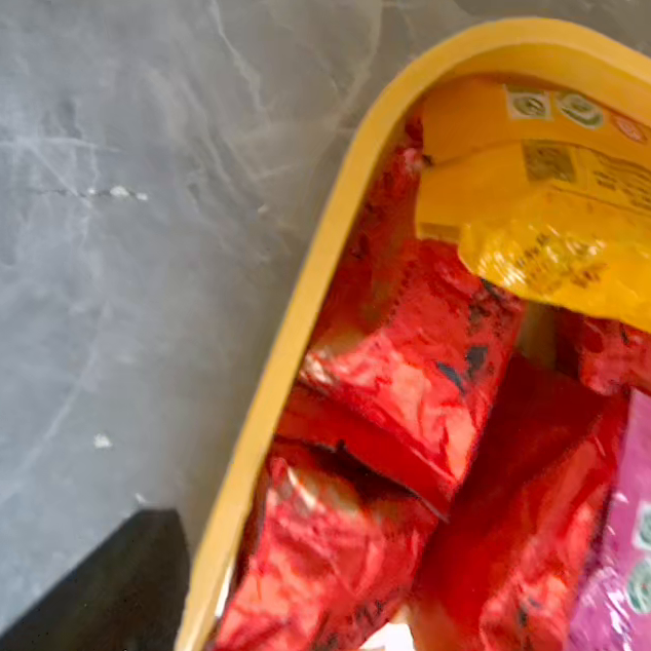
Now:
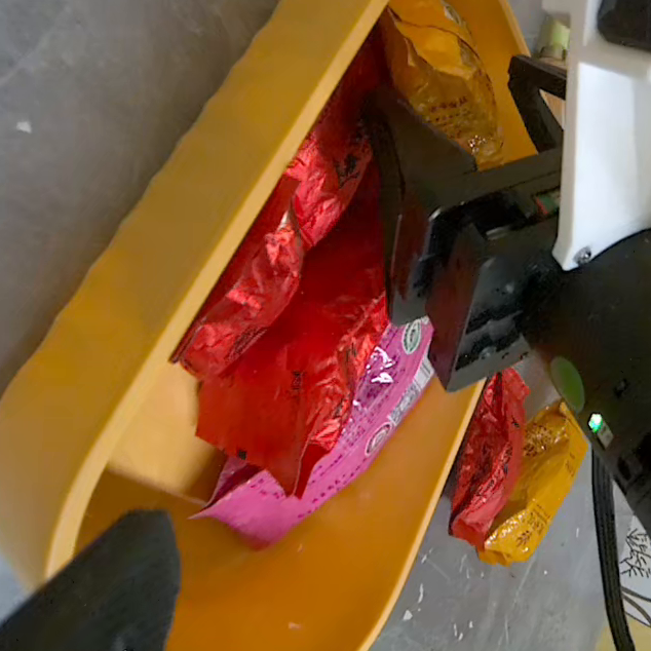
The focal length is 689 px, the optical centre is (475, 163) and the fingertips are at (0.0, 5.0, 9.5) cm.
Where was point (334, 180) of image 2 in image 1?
[448, 385]
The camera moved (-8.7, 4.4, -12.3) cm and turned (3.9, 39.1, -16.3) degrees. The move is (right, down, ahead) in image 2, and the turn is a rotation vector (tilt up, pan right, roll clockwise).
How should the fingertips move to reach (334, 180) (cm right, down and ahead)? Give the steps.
In image 1: (448, 385)
Lens distortion: small
With the camera's turn undone = (448, 385) rotated by (-3.9, -39.1, 16.3) degrees = (-248, 426)
Disparity in x = -248 - 334 = -582 px
Pixels from centre = -248 - 475 = -723 px
Depth = (focal length * move right - pixels from centre * move ahead) / disparity = (689 * (-8.7) - (-723) * (-12.3)) / (-582) = (-5994.3 - 8892.9) / (-582) = -14887.2 / (-582) = 25.6 cm
Right of the camera = (x - centre x) * depth / focal length = (334 - 475) * 25.6 / 689 = -5.2 cm
Down from the camera = (y - centre y) * depth / focal length = (180 - 163) * 25.6 / 689 = 0.6 cm
From the fingertips = (right, down, depth) - fingertips = (-5.2, 0.6, 25.6) - (0.0, 5.0, 9.5) = (-5.2, -4.4, 16.1) cm
Would closing now pinch that exact spot? no
